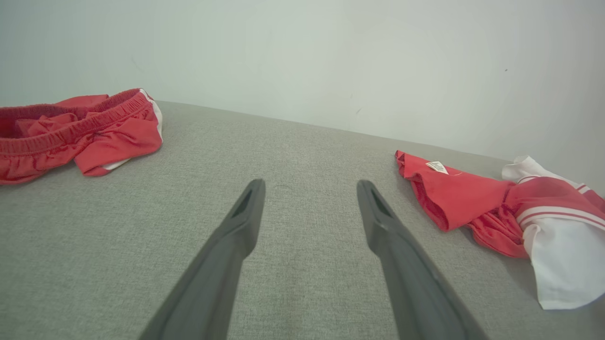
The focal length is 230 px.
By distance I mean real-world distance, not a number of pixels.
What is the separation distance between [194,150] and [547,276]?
421 millimetres

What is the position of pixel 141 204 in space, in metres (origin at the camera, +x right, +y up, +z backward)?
(-0.158, -0.024, -0.221)

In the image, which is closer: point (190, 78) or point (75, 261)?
point (75, 261)

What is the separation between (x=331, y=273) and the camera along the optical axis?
204 millimetres

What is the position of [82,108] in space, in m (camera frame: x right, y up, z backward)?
(-0.269, 0.088, -0.268)

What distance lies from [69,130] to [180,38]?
42.1 centimetres

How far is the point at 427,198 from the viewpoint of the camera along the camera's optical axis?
0.28m

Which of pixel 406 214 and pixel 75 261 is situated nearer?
pixel 75 261

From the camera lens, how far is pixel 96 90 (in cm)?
58.4

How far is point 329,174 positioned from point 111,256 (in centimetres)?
24.4

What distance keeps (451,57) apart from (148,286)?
2.568 ft

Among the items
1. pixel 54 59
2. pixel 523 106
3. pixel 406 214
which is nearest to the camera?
pixel 406 214

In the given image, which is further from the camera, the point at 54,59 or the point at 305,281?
the point at 54,59

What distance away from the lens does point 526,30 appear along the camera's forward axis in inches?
22.35

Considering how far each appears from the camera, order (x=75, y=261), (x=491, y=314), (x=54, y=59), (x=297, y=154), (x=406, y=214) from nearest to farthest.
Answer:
1. (x=75, y=261)
2. (x=491, y=314)
3. (x=406, y=214)
4. (x=297, y=154)
5. (x=54, y=59)

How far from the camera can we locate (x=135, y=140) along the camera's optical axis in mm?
263

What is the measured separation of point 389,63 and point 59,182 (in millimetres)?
680

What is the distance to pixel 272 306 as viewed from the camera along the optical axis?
6.94 inches

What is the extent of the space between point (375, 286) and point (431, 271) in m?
0.16

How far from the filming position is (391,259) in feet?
0.24

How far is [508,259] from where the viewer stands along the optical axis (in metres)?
0.26

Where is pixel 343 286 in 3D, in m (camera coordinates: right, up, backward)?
(0.035, -0.092, -0.198)

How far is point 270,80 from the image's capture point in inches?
23.68
